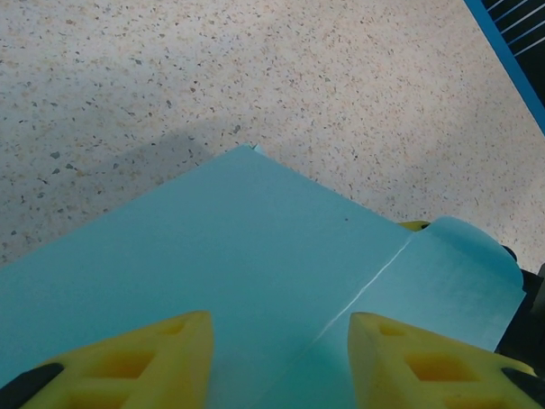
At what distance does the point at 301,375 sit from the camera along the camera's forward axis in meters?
0.104

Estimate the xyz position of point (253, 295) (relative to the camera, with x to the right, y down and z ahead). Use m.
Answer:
(-0.007, 0.032, 0.125)

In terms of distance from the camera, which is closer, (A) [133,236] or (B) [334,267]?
(B) [334,267]

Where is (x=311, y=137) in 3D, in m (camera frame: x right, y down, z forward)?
(0.030, -0.051, 0.268)

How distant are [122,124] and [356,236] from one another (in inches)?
5.91

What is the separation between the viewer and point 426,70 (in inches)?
14.28

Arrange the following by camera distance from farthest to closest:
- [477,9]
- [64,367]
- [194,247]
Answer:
[477,9]
[194,247]
[64,367]

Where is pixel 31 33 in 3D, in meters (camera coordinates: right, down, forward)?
(-0.135, -0.096, 0.195)

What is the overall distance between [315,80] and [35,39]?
0.628 feet

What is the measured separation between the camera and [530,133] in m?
0.433

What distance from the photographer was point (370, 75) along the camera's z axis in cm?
31.9

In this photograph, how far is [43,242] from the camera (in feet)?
0.568

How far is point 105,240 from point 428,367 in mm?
138

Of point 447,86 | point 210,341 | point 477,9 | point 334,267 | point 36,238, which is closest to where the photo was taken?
point 210,341

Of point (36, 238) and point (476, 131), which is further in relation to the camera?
point (476, 131)

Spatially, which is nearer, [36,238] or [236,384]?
[236,384]

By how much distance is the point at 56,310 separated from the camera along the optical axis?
0.432 ft

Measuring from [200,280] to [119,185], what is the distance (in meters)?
0.093

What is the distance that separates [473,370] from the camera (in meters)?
0.062

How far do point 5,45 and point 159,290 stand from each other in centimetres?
16.4

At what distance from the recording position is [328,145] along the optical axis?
10.79 inches

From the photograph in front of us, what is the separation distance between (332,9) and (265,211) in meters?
0.249

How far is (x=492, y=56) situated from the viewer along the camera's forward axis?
1.440 ft
